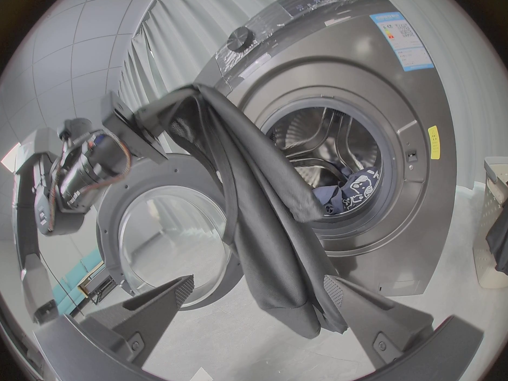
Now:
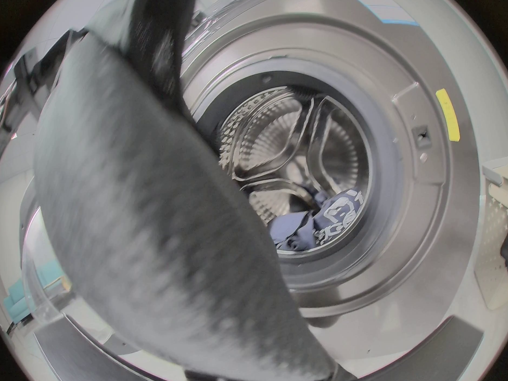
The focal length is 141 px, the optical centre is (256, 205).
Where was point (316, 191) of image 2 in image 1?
[343, 166]
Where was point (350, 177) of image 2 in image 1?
[371, 157]
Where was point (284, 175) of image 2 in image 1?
[317, 154]
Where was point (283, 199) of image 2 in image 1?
[315, 171]
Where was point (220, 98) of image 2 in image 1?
[282, 115]
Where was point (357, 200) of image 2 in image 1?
[375, 177]
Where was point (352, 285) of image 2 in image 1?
[364, 236]
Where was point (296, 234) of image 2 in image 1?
[330, 202]
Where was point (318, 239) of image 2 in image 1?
[345, 205]
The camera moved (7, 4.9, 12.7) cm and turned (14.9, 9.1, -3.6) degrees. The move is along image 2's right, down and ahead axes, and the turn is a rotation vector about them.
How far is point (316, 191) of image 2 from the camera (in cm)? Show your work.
In image 1: (343, 166)
Lens distortion: too large to triangulate
Depth by eye ≈ 41.6 cm
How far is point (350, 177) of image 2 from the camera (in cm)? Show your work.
In image 1: (371, 157)
Lens distortion: too large to triangulate
Depth by eye ≈ 36.1 cm
